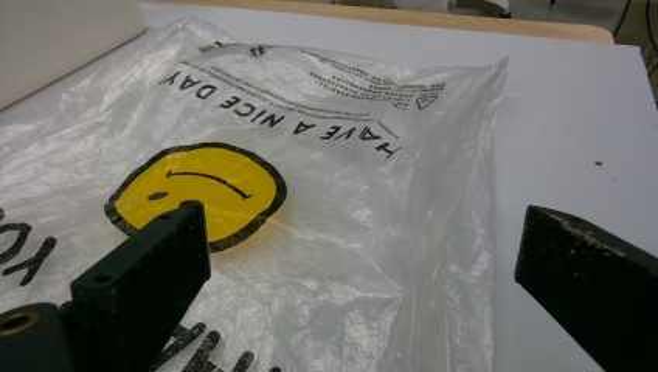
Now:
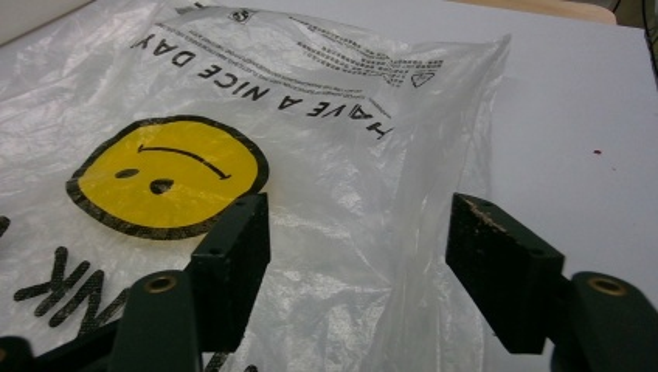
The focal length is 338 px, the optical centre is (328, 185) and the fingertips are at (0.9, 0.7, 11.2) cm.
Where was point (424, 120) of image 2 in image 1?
[429, 138]
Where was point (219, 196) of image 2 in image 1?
[242, 213]
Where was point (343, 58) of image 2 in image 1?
[352, 85]
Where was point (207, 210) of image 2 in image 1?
[231, 226]
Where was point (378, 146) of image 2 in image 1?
[387, 164]
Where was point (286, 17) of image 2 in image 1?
[298, 51]
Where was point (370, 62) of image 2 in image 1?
[377, 88]
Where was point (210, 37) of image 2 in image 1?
[230, 72]
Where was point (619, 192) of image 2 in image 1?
[622, 201]
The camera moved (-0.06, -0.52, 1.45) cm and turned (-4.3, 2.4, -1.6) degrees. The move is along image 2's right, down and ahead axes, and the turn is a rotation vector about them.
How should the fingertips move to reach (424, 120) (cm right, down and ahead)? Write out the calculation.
In image 1: (429, 138)
Lens distortion: small
With the camera's turn undone = (429, 138) rotated by (4.3, -2.4, 1.6) degrees = (417, 115)
Shift in x = 417 - 424 = -7 px, too small to triangulate
Estimated depth: about 20.9 cm
Right of the camera = (x - centre x) * depth / focal length = (424 - 328) * 20.9 / 338 = 5.9 cm
Down from the camera = (y - centre y) * depth / focal length = (120 - 185) * 20.9 / 338 = -4.0 cm
From the fingertips = (right, down, depth) - fingertips = (5.9, -4.0, 20.9) - (0.9, 0.7, 11.2) = (5.0, -4.7, 9.7) cm
Would the fingertips close on that exact spot? no
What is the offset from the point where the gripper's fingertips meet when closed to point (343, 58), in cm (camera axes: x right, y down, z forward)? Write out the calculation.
In image 1: (352, 85)
Lens distortion: small
With the camera's turn undone = (352, 85) rotated by (4.3, -2.4, 1.6) degrees = (341, 58)
Shift in x = 341 - 343 = -2 px, too small to triangulate
Estimated depth: about 24.7 cm
Right of the camera = (x - centre x) * depth / focal length = (343 - 328) * 24.7 / 338 = 1.1 cm
Down from the camera = (y - centre y) * depth / focal length = (58 - 185) * 24.7 / 338 = -9.3 cm
From the fingertips = (right, down, depth) - fingertips = (1.1, -9.3, 24.7) - (0.9, 0.7, 11.2) = (0.2, -10.0, 13.5) cm
Would the fingertips close on that exact spot? no
